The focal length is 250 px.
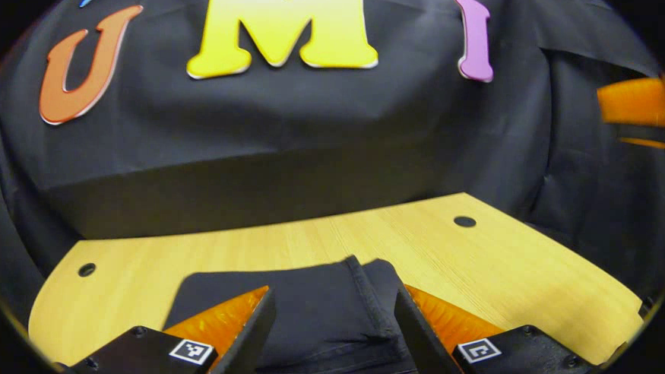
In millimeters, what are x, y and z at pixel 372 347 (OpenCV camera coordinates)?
(38, 178, 187)

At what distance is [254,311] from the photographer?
0.11 metres

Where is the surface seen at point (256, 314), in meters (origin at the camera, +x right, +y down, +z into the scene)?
(-0.040, 0.075, 0.106)

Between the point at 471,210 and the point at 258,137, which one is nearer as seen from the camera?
the point at 258,137

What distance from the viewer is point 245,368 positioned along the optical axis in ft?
0.24

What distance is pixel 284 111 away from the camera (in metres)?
0.41

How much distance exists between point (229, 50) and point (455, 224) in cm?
58.8

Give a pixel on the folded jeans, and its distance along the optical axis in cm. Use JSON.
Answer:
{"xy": [319, 314], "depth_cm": 24.0}

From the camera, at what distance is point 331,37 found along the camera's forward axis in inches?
14.60

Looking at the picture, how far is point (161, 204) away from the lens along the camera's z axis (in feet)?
1.33

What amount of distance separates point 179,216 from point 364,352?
0.44 meters

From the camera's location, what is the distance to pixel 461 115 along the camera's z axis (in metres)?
0.50

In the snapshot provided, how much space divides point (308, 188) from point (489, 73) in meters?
0.55

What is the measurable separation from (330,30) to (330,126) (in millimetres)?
217

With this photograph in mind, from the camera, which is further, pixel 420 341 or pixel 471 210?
pixel 471 210

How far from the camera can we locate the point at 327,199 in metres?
0.52

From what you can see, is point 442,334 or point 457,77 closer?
point 442,334

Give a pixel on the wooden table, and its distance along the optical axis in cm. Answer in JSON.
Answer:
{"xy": [524, 283], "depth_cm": 26.6}

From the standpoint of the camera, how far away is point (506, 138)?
0.54 metres
